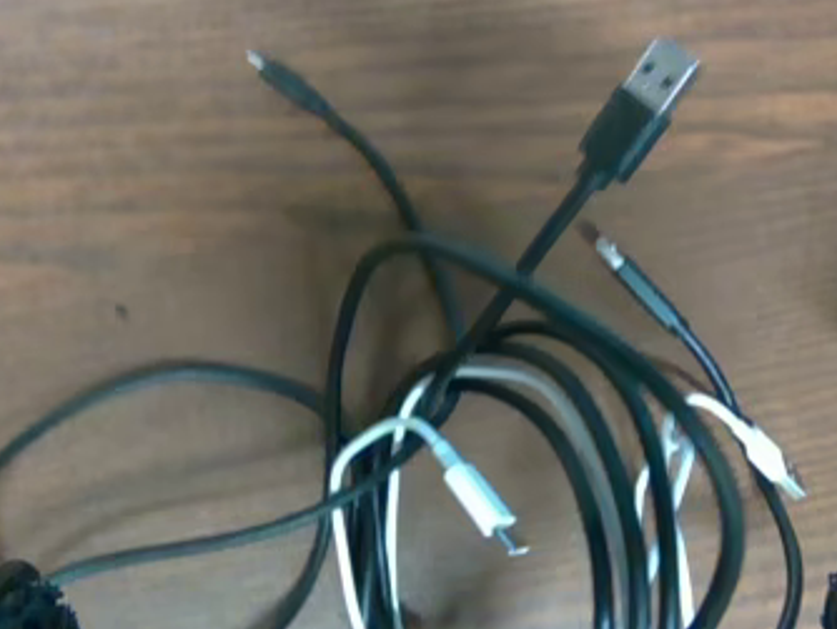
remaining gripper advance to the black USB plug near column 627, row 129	23.7 centimetres.
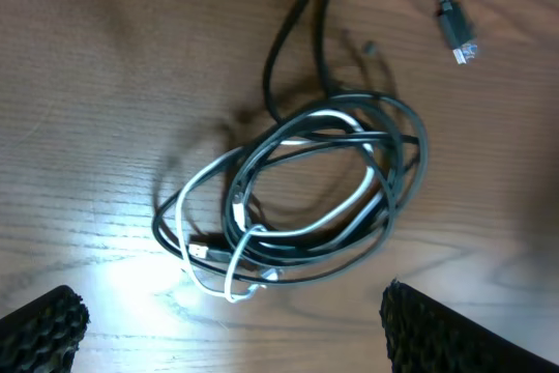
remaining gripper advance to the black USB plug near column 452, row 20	17.9 centimetres.
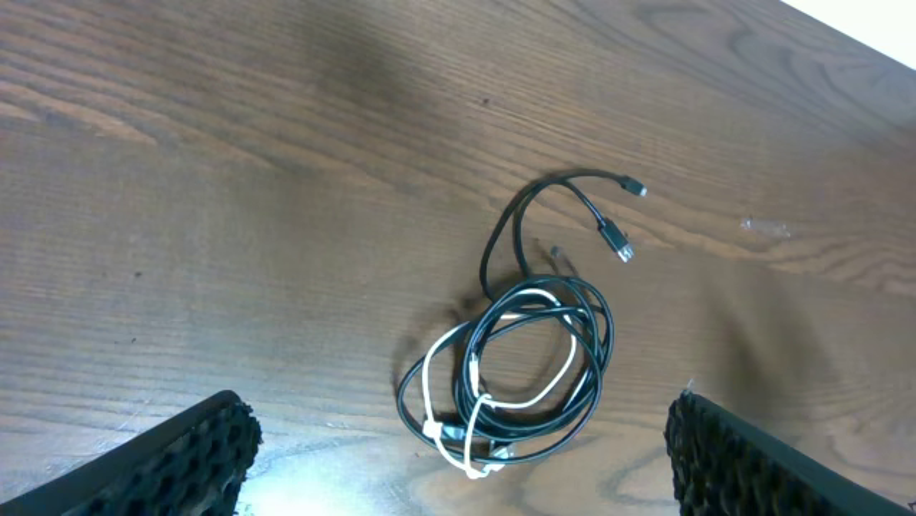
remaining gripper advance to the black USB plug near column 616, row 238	32.3 centimetres.
